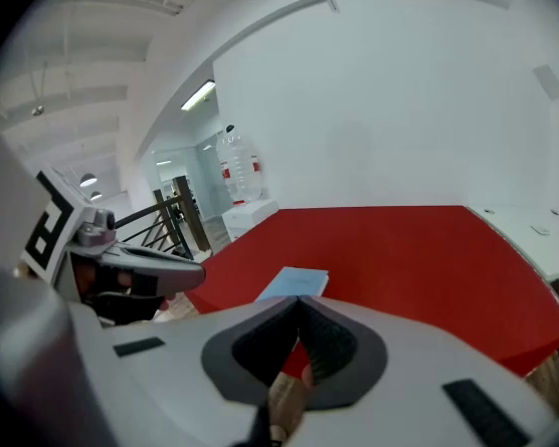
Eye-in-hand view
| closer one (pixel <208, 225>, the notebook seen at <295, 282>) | notebook seen at <295, 282> |
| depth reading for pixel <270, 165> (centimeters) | 102.7 |
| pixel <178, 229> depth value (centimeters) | 206.5 |
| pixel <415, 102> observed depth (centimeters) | 44.3 |
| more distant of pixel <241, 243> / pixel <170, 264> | pixel <241, 243> |
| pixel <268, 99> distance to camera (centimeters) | 83.2 |
